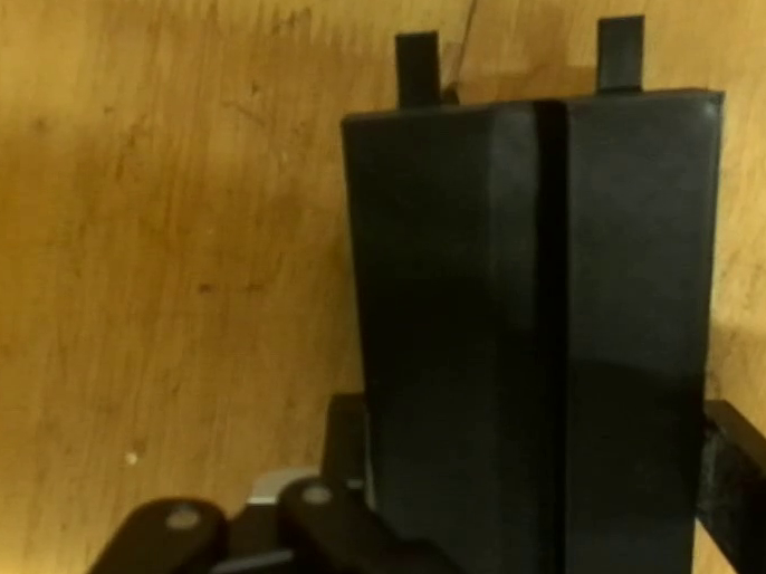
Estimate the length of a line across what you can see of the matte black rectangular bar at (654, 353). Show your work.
True size ≈ 2.5 cm
Edge pixels: (569, 353), (706, 354)
Size in pixels = √((706 - 569)² + (354 - 353)²) = 137 px
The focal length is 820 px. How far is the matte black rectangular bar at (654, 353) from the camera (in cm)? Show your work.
Distance from the camera = focal length × true size / size in pixels = 820 × 2.5 / 137 = 15.0 cm
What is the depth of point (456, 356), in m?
0.15
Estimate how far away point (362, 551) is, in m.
0.10
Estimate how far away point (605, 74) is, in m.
0.14
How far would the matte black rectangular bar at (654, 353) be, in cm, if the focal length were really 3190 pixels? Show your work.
Distance from the camera = focal length × true size / size in pixels = 3190 × 2.5 / 137 = 58.2 cm
